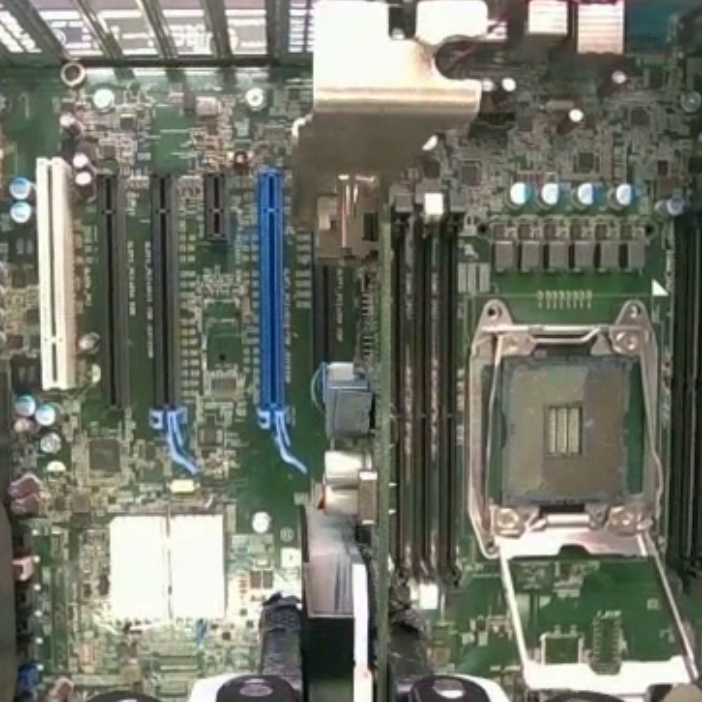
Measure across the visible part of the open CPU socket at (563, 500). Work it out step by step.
Real span ≈ 7.8 cm
Opposite edges: (469, 511), (659, 489)
Apparent span = √((659 − 469)² + (511 − 489)²) = 191 px
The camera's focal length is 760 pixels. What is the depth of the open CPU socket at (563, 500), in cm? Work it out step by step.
Distance = focal length × real span / apparent span = 760 × 7.8 / 191 = 31.0 cm
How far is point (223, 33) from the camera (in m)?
0.266
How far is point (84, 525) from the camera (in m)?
0.301
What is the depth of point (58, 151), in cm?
29.2
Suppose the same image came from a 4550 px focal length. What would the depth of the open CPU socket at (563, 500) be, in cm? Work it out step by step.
Distance = focal length × real span / apparent span = 4550 × 7.8 / 191 = 185.8 cm
